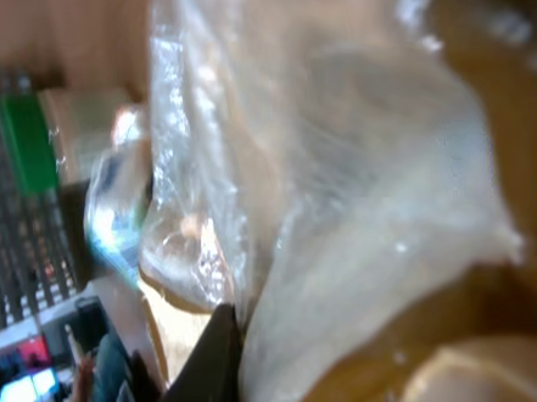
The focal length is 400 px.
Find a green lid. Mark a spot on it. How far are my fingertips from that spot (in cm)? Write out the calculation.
Where the fingertips would meet: pixel (262, 326), depth ≈ 9.5 cm
Green lid: pixel (24, 127), depth ≈ 24.2 cm
Forward = object depth − fingertip depth = 24.2 − 9.5 = 14.7 cm
Right of the fingertips ≈ -14.6 cm
Down from the fingertips ≈ -6.8 cm
Distance = √(forward² + right² + down²) = √(14.7² + (-14.6)² + (-6.8)²) = 21.8 cm
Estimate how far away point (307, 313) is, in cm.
8.8
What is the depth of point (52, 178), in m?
0.259
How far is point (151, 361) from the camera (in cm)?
44.5
